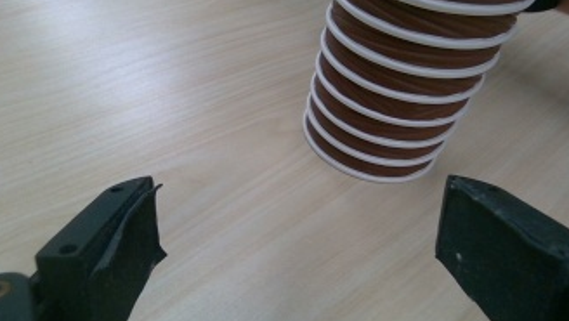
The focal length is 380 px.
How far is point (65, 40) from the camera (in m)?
0.295
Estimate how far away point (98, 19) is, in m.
0.322
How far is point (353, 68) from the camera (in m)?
0.187
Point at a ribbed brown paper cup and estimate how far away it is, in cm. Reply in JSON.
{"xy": [420, 28], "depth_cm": 15.5}
